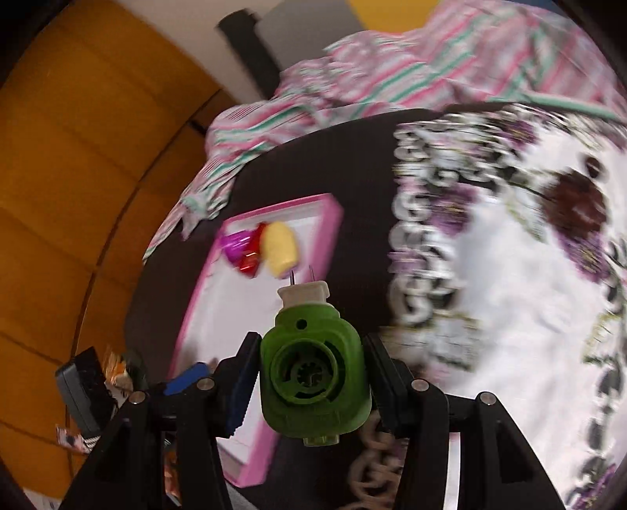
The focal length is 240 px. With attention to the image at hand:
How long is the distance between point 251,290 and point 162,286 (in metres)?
0.345

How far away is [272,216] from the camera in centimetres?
29.6

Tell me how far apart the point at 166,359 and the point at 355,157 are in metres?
0.442

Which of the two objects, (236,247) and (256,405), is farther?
(236,247)

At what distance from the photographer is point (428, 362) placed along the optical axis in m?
0.147

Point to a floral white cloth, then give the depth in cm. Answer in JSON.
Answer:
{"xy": [510, 294], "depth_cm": 12.9}

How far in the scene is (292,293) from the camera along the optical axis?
4.84 inches

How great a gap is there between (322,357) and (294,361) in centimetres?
1.3

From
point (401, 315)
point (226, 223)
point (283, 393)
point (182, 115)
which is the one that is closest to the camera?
point (283, 393)

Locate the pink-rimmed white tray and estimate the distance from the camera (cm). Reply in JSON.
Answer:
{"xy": [321, 220], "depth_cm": 22.2}

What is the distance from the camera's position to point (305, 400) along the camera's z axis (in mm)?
88

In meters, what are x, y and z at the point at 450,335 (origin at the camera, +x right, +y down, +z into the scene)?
(0.098, 0.043, 0.146)

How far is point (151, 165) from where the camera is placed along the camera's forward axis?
75.0 centimetres

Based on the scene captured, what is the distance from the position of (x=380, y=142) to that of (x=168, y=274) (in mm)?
509

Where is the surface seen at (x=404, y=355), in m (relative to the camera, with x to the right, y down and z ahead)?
(0.067, 0.058, 0.159)

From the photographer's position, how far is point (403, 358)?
0.158 meters

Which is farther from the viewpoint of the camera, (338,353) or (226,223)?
(226,223)

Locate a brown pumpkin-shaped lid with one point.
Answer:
[576, 204]

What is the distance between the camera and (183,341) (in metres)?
0.287

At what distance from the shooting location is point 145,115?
0.675 meters
